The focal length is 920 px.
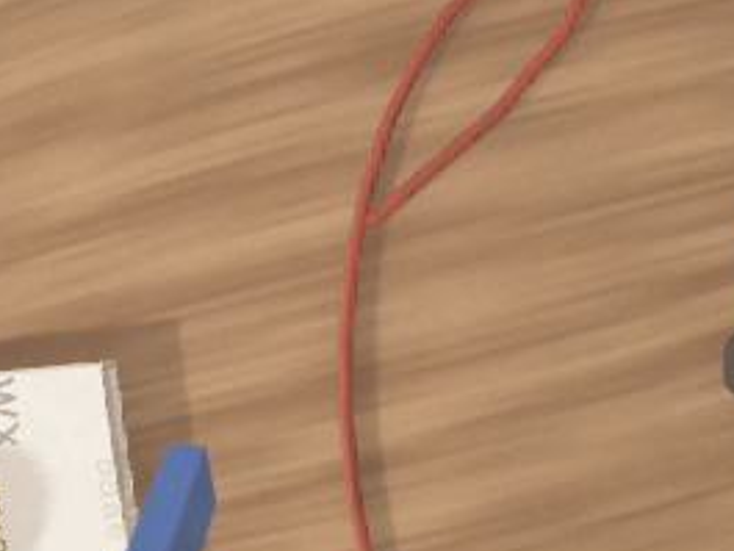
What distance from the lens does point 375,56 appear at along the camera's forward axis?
0.234 meters

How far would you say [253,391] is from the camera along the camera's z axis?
23.6 centimetres

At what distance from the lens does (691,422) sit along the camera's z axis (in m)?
0.221

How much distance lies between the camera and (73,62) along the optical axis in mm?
245

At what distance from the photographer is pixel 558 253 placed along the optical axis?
0.744 feet

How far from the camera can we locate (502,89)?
23.0 cm

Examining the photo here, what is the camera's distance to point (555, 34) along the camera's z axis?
0.738ft
